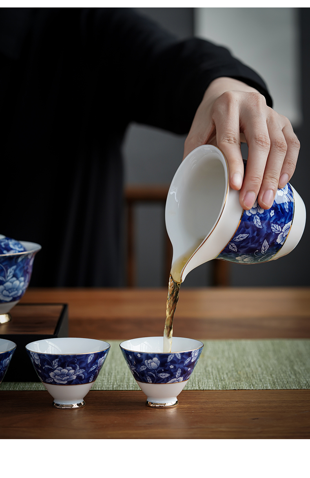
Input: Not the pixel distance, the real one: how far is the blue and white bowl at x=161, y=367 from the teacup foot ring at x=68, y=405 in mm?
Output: 82 mm
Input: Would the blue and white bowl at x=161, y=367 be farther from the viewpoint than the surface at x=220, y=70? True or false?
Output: false
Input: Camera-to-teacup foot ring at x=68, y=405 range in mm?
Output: 533 mm
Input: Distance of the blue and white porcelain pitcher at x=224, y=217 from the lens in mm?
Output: 511 mm
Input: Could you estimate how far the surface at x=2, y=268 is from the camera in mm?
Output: 600 mm
